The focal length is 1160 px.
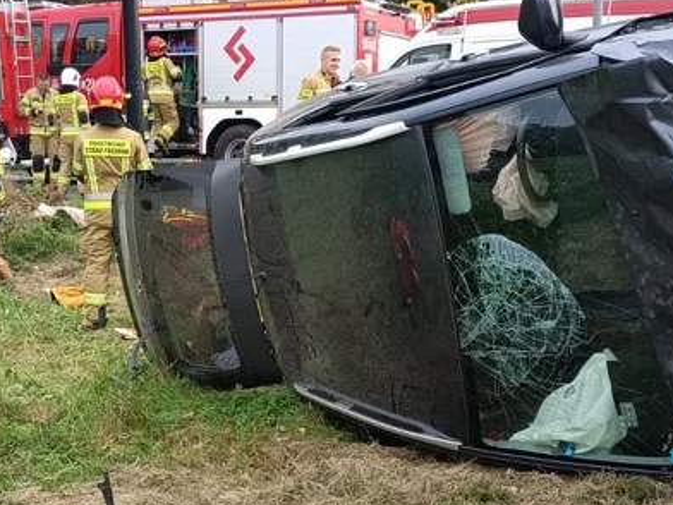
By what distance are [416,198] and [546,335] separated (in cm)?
68

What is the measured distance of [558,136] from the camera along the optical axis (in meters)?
3.97

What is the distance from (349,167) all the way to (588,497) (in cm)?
150

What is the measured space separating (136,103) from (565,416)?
27.0 ft

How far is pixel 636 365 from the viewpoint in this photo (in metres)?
3.98

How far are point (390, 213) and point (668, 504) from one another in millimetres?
1419

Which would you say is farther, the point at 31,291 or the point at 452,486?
the point at 31,291

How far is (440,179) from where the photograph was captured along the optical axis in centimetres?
419

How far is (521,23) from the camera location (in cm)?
402

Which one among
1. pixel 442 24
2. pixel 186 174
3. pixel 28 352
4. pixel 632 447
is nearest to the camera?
pixel 632 447

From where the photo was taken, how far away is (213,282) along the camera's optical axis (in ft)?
18.5

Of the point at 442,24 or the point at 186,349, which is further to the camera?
the point at 442,24

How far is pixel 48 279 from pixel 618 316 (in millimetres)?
6953

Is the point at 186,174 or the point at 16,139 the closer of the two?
the point at 186,174

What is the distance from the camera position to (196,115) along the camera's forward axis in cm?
1750

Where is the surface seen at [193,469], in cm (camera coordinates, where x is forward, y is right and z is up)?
(489, -61, -93)

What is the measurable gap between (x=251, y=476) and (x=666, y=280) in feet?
6.27

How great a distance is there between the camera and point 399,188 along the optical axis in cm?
427

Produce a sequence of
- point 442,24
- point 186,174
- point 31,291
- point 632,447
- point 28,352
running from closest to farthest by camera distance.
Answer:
1. point 632,447
2. point 186,174
3. point 28,352
4. point 31,291
5. point 442,24

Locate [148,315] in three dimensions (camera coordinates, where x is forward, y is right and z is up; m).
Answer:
(6.05, -0.98, -0.33)

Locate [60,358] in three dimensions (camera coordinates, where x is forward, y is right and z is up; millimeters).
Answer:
(7039, -1686, -647)

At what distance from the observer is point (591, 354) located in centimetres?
408

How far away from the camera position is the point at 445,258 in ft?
13.8
